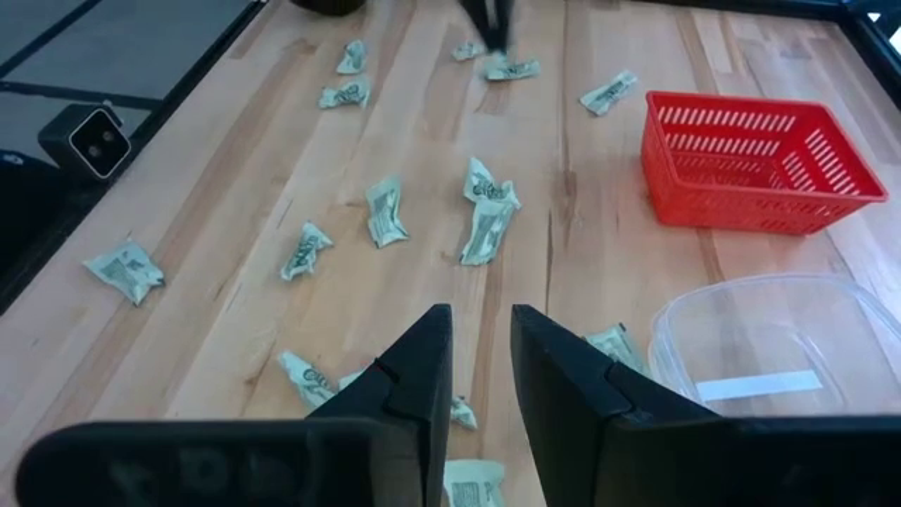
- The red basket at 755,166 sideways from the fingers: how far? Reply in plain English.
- 10.5 in to the right to line up with the red basket.
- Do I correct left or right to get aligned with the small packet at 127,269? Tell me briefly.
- That's left.
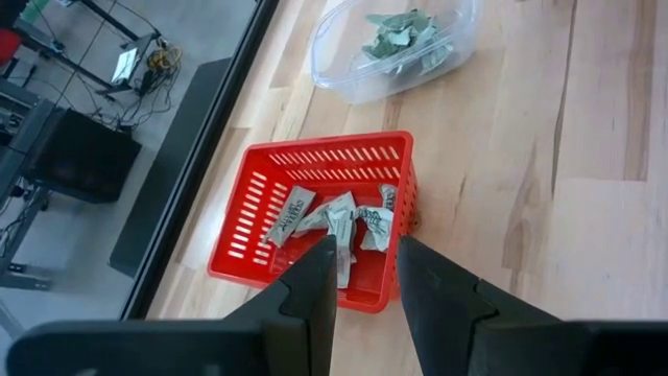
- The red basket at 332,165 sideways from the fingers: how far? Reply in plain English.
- 0.6 in to the left to line up with the red basket.
